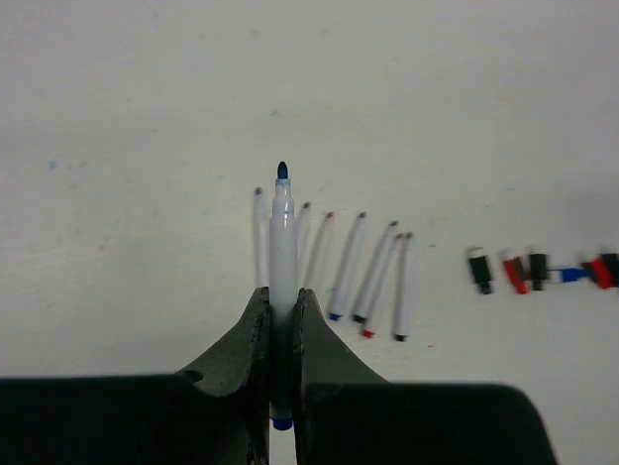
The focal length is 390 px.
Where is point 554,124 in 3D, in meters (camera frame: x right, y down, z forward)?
(0.249, -0.110, 0.386)

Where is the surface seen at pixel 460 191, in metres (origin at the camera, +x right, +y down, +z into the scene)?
(0.135, -0.036, 0.344)

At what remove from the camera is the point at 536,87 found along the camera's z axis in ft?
1.270

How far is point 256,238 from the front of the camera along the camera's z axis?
0.947 feet

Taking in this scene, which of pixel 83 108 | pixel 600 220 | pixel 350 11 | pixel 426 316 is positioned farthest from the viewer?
pixel 600 220

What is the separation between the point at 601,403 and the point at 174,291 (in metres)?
0.396

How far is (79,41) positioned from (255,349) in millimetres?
291

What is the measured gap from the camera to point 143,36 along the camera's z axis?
0.288 m

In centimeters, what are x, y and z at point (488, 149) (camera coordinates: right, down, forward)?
(16.9, -7.8, 35.9)

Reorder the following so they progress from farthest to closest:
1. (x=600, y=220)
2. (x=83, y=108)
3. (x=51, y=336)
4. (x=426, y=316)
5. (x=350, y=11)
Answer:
(x=600, y=220) > (x=350, y=11) > (x=426, y=316) > (x=83, y=108) > (x=51, y=336)

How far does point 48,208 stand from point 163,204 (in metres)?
0.072

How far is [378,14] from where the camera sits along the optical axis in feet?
1.140

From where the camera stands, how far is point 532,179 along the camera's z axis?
0.369 metres

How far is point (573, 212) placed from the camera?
377 mm

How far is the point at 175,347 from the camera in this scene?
0.264m

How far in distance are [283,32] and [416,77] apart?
125mm

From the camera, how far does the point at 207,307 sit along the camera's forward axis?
0.273 m

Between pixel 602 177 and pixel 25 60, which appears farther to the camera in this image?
pixel 602 177

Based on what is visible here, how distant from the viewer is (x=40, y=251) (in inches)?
9.86

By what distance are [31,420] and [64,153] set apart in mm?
281

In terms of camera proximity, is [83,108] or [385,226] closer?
[83,108]

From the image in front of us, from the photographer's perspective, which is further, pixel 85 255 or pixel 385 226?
pixel 385 226

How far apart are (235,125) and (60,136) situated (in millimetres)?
119
